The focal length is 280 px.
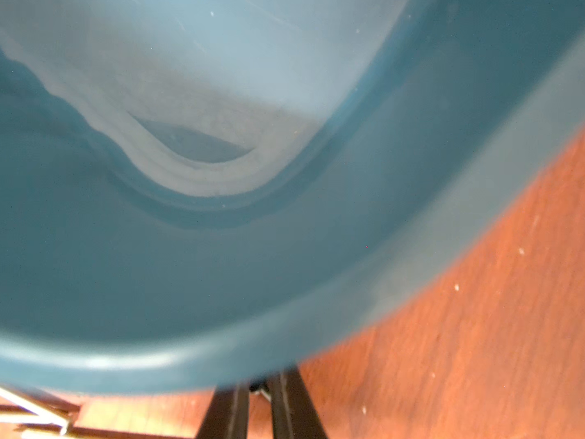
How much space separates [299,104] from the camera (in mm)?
86

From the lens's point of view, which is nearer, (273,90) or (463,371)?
(273,90)

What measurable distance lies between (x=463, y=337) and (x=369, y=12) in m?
0.106

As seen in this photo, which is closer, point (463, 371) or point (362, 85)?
point (362, 85)

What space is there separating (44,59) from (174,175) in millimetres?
52

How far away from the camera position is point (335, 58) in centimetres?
8.5

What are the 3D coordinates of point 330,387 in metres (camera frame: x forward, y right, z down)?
(0.103, 0.013, 0.056)

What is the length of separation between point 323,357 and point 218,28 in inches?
4.22

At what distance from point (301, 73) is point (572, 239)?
4.14 inches

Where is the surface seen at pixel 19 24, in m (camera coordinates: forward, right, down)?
(0.073, -0.083, -0.055)

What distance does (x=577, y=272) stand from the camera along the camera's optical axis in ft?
0.350

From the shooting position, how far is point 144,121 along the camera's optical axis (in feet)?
0.267

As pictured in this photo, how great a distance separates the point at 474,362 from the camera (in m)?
0.107

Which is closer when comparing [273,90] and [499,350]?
[273,90]

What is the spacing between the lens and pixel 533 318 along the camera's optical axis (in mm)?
107

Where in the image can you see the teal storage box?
(180, 242)

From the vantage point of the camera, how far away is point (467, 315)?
104 mm

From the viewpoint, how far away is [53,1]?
7.3cm
